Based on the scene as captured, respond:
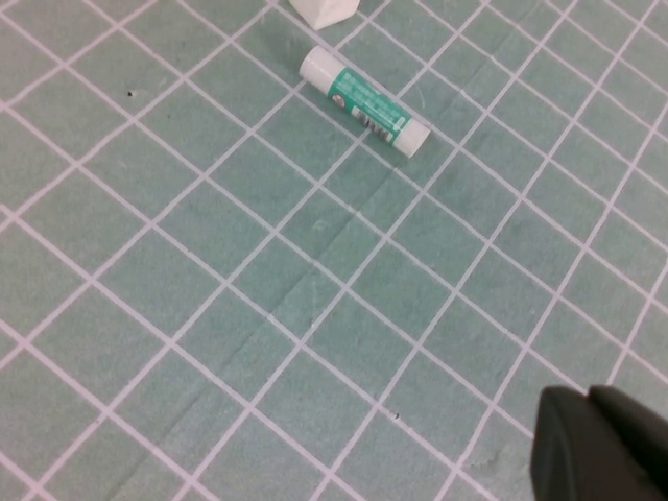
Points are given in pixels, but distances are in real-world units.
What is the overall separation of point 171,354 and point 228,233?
70 mm

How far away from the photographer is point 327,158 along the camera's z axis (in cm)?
36.7

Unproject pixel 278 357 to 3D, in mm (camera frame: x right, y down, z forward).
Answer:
(-24, 49, 314)

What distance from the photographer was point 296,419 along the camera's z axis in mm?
305

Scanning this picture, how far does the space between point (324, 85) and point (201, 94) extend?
7.1 centimetres

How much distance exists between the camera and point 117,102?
13.60 inches

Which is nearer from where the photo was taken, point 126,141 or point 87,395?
point 87,395

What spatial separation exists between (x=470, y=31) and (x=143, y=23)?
0.713 ft

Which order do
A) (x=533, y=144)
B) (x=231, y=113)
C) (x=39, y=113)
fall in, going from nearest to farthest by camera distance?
(x=39, y=113) → (x=231, y=113) → (x=533, y=144)

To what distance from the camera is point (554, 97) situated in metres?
0.43

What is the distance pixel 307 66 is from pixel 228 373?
18.8 cm

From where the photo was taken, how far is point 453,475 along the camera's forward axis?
0.32 metres

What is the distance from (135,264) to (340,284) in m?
0.11

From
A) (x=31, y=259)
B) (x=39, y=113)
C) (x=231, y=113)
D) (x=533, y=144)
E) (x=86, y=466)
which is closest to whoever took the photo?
(x=86, y=466)

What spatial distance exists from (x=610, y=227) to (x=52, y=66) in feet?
1.13

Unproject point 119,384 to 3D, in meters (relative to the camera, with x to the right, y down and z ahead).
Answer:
(-0.094, 0.057, 0.290)

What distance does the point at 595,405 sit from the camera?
0.10 m

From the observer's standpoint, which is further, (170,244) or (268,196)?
(268,196)

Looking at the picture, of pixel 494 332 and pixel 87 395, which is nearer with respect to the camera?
pixel 87 395

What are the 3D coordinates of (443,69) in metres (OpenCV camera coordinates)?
(0.077, -0.125, 0.418)

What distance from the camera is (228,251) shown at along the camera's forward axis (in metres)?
0.33

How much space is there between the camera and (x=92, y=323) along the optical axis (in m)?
0.30

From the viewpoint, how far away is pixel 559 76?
444mm
